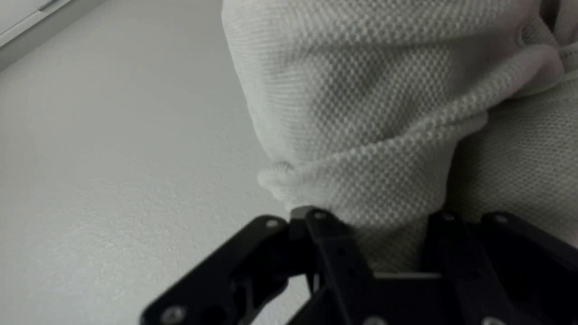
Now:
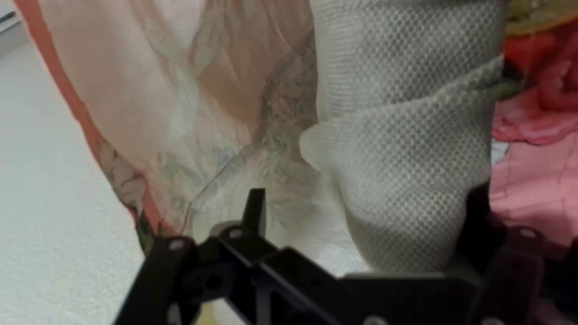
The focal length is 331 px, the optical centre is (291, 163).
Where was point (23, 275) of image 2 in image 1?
[212, 164]
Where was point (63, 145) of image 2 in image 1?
[221, 73]
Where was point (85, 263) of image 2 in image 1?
[257, 164]
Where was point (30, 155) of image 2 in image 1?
[195, 77]
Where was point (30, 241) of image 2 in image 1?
[211, 142]
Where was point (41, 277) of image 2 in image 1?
[226, 168]
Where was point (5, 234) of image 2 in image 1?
[190, 135]
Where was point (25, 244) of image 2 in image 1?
[208, 144]
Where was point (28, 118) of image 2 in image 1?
[184, 45]
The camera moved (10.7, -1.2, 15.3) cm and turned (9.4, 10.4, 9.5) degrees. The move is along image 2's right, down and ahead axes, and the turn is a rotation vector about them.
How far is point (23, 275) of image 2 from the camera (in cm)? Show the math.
Match in image 1: (212, 164)
Lens distortion: small
With the camera's turn undone = (212, 164) rotated by (-9.4, -10.4, -9.5) degrees = (149, 240)
Shift in x = 149 - 23 = 126 px
Pixels from centre = 149 - 291 = -142 px
Depth = (focal length × move right - pixels from centre × move ahead) / shift = (331 × 10.7 - (-142) × 15.3) / 126 = (3541.7 - (-2172.6)) / 126 = 5714.3 / 126 = 45.4 cm
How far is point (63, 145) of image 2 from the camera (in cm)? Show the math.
Match in image 1: (221, 73)
Lens distortion: small
With the camera's turn undone = (221, 73) rotated by (-9.4, -10.4, -9.5) degrees = (148, 144)
Shift in x = 148 - 63 = 85 px
Pixels from centre = 148 - 291 = -143 px
Depth = (focal length × move right - pixels from centre × move ahead) / shift = (331 × 10.7 - (-143) × 15.3) / 85 = (3541.7 - (-2187.9)) / 85 = 5729.6 / 85 = 67.4 cm
